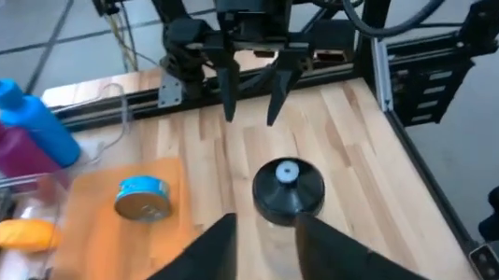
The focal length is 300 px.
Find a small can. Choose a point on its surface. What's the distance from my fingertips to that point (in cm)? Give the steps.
Where the fingertips would meet: pixel (269, 223), depth ≈ 11.0 cm
Small can: pixel (141, 205), depth ≈ 47.6 cm
Forward = object depth - fingertip depth = 47.6 - 11.0 = 36.6 cm
Right of the fingertips ≈ -16.7 cm
Down from the fingertips ≈ 3.6 cm
Distance = √(forward² + right² + down²) = √(36.6² + (-16.7)² + 3.6²) = 40.4 cm
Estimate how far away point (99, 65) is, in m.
2.424
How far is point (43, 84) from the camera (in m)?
2.376
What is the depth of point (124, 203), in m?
0.461
